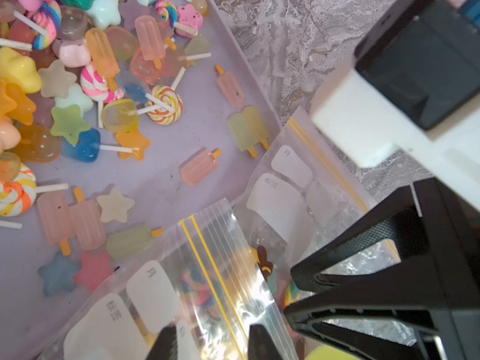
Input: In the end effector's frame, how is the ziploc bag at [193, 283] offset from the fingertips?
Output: left 0.4 inches, down 0.8 inches, forward 1.7 inches
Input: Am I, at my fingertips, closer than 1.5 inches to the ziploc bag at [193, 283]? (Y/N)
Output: N
